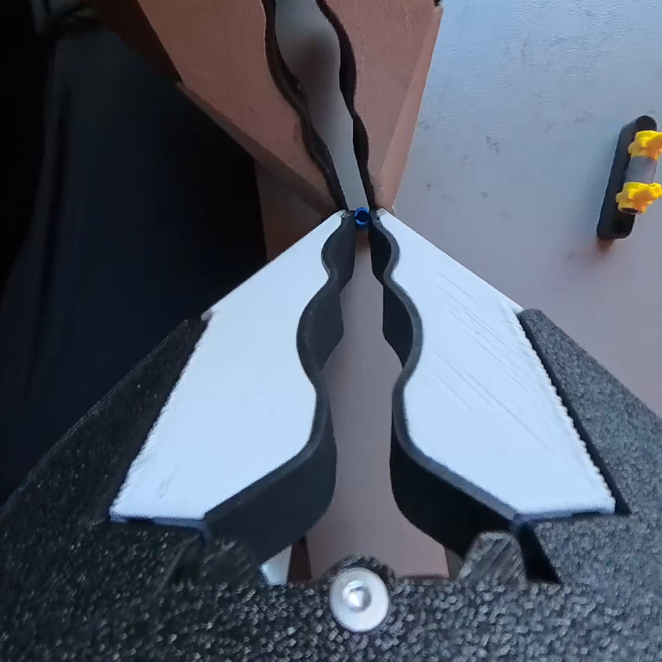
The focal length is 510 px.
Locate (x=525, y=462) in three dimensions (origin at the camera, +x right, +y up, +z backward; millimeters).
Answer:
(27, -17, -71)

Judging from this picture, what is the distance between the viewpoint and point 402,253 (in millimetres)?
114

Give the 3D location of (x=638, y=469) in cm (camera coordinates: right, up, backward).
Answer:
(4.2, -1.8, -6.9)

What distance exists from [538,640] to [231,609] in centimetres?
3.0

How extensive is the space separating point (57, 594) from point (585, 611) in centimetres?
5.5

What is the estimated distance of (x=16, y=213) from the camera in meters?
0.25

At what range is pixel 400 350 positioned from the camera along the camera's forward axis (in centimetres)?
11.0

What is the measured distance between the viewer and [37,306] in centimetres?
25.4

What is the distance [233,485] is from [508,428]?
39 millimetres

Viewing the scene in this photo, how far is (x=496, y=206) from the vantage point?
0.522 ft

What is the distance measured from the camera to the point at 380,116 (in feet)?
0.40

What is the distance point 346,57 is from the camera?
0.378ft

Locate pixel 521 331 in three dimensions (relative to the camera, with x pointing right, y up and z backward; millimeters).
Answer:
(35, 0, -92)

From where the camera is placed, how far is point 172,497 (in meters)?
0.07

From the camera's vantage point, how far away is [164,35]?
105 millimetres
